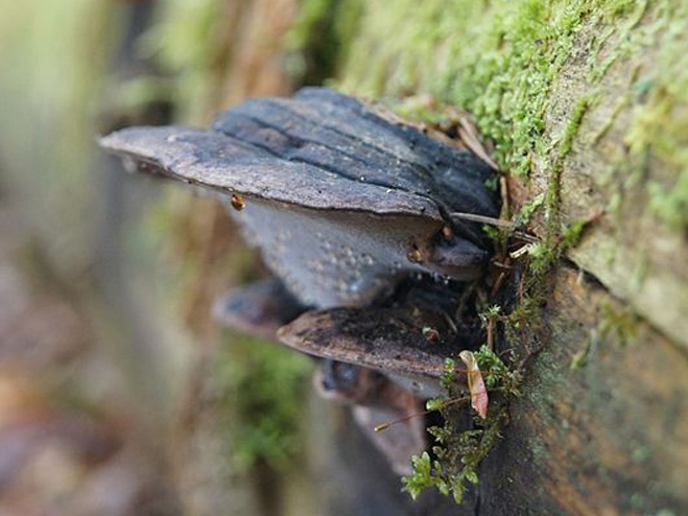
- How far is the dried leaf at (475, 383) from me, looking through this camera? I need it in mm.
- 267 mm
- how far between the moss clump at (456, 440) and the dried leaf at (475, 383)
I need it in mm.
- 17 mm
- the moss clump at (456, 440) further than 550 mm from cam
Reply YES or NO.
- NO
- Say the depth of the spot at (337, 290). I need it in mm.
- 318 mm
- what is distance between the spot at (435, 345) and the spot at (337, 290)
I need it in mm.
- 48 mm
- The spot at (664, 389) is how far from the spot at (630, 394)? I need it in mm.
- 9 mm
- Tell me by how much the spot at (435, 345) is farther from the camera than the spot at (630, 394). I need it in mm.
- 40 mm
